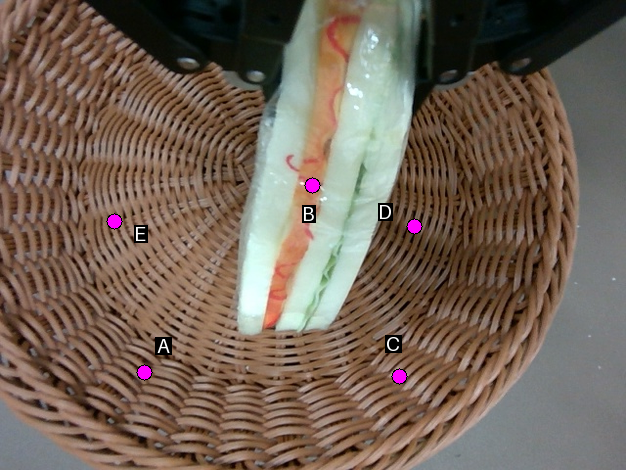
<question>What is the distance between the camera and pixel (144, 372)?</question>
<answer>Close to 181 mm.</answer>
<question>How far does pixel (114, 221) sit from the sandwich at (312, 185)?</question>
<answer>It's about 127 mm.</answer>
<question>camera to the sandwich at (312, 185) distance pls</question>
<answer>It's roughly 135 mm from the lens.</answer>
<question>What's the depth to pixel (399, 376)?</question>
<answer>Roughly 181 mm from the viewpoint.</answer>
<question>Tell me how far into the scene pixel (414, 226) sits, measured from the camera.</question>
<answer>215 mm, roughly.</answer>
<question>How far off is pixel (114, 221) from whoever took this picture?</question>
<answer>Roughly 204 mm from the viewpoint.</answer>
